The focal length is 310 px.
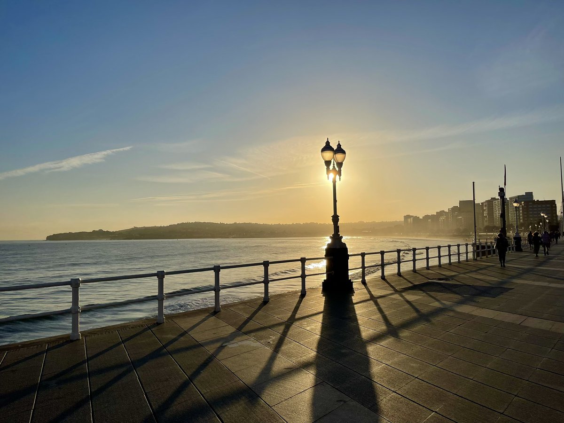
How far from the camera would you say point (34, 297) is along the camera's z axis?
84.8ft

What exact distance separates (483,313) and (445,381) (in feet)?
14.8

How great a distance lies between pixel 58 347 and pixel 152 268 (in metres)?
50.2

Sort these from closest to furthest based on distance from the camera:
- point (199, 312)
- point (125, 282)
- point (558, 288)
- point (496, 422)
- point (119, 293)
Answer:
point (496, 422) → point (199, 312) → point (558, 288) → point (119, 293) → point (125, 282)

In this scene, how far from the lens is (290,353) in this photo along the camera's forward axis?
5.20 metres

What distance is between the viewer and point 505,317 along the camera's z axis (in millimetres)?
7359

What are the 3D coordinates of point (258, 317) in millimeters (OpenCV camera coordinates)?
(-559, 2547, 7469)

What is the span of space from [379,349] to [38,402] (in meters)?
4.87

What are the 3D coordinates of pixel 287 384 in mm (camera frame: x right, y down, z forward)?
(79, 2310, 4156)

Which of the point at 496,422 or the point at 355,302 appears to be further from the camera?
the point at 355,302

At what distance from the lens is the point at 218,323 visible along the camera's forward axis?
7.00m

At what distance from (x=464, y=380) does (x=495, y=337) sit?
7.82 feet

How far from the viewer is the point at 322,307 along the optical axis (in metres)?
8.49

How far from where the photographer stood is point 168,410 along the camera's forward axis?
138 inches

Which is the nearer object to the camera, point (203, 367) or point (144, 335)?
point (203, 367)

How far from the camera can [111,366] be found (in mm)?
4719

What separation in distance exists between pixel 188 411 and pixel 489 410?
3.37 m

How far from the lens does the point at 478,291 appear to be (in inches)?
418

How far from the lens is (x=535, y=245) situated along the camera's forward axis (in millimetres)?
24734

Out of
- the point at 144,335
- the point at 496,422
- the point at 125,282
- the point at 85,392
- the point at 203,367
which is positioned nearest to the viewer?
the point at 496,422

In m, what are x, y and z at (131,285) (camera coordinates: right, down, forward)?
(-15.13, 7.46, 31.31)

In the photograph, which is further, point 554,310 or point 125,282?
point 125,282

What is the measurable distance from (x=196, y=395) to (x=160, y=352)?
176cm
